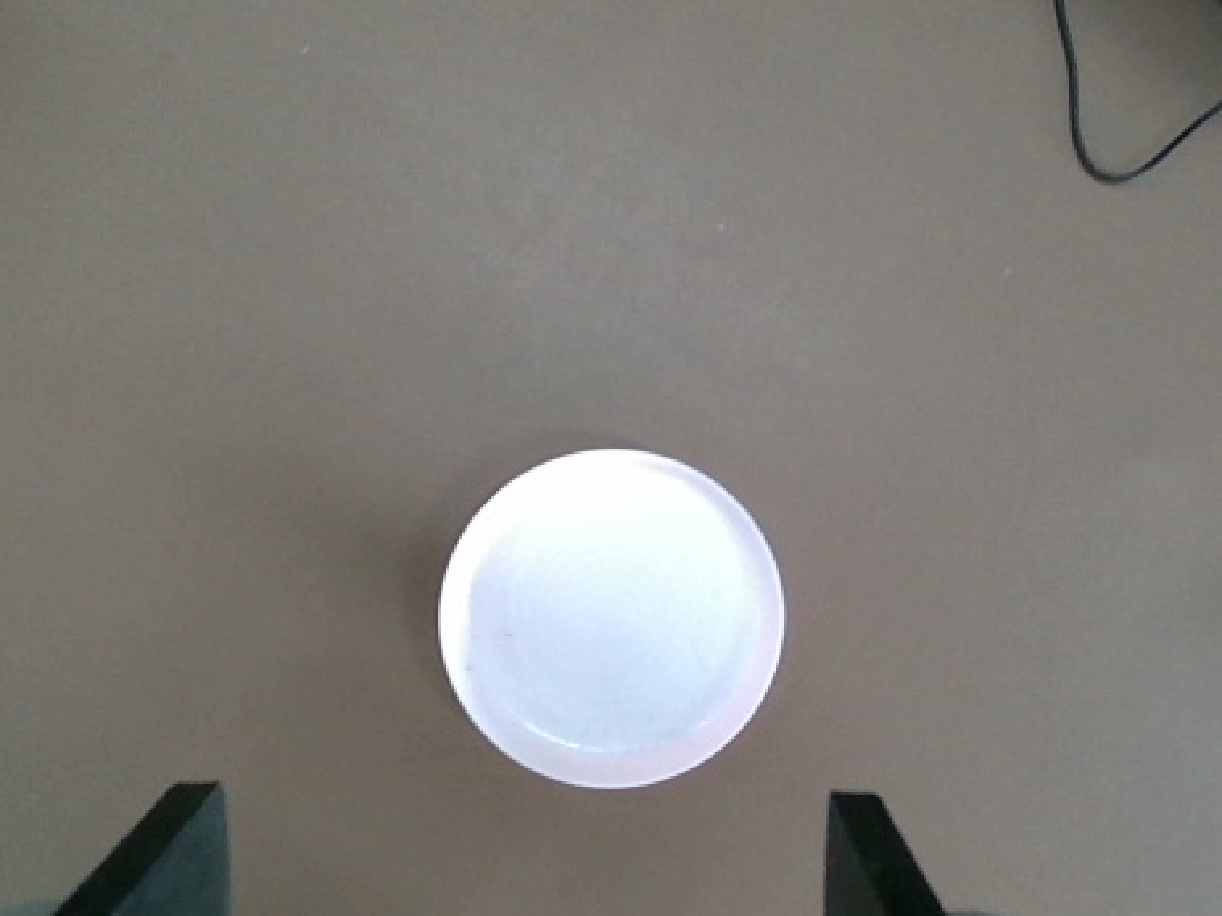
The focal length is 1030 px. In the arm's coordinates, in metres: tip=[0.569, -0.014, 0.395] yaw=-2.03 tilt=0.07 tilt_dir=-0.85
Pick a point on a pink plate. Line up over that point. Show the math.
Pink plate: pixel (613, 616)
Where the gripper would land: (557, 515)
Gap right in the picture ~ 0.030 m
Gap up in the picture ~ -0.056 m
Picture right, in the arm's axes = (cos(yaw), sin(yaw)) = (cos(-2.03), sin(-2.03)) = (-0.443, -0.896)
Picture up, in the arm's axes = (-sin(yaw), cos(yaw)) = (0.896, -0.443)
Move = gap right * picture right + gap up * picture up = 0.030 * (-0.443, -0.896) + (-0.056) * (0.896, -0.443) = (-0.063, -0.002) m
Goal = tip + move = (0.569, -0.014) + (-0.063, -0.002) = (0.506, -0.016) m
Distance to move = sqrt((-0.063)**2 + (-0.002)**2) = 0.063 m
Lined up already (within 0.02 m)? 0.063 >= 0.02, so no
